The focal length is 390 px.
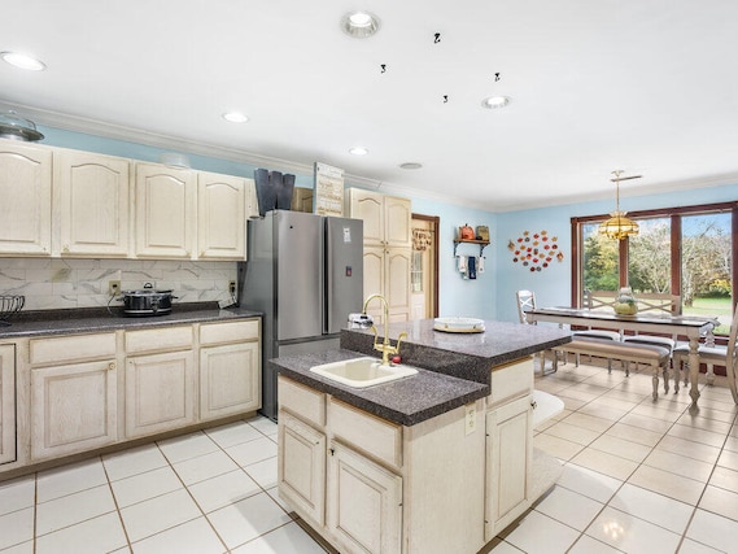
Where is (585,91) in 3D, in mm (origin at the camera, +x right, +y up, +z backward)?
(1323, 1133, -2348)

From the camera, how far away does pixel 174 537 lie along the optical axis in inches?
73.2

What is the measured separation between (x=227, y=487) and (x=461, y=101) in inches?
110

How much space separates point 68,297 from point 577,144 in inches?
169

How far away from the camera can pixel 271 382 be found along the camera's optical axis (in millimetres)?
3298

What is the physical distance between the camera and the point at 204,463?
102 inches

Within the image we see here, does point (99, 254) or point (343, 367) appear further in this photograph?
point (99, 254)

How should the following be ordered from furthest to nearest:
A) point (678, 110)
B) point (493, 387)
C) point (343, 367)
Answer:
1. point (678, 110)
2. point (343, 367)
3. point (493, 387)

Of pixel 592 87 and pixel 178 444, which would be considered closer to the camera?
pixel 592 87

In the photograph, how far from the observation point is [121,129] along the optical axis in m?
3.02

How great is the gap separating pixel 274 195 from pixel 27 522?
2.63 meters

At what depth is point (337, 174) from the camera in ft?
12.7

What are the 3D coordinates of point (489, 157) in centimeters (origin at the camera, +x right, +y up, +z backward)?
(116, 115, -372)

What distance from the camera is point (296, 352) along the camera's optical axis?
10.9ft

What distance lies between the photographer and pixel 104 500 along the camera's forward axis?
2.17 m

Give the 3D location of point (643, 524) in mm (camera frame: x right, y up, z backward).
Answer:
(1393, -1255, -1947)

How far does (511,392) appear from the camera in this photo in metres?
1.80

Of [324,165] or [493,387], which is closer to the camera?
[493,387]

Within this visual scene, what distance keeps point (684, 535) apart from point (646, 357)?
7.41ft

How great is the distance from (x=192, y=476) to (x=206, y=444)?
1.55 feet

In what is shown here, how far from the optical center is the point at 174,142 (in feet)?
10.9

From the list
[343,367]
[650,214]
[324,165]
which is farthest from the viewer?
[650,214]

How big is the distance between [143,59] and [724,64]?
3061 mm
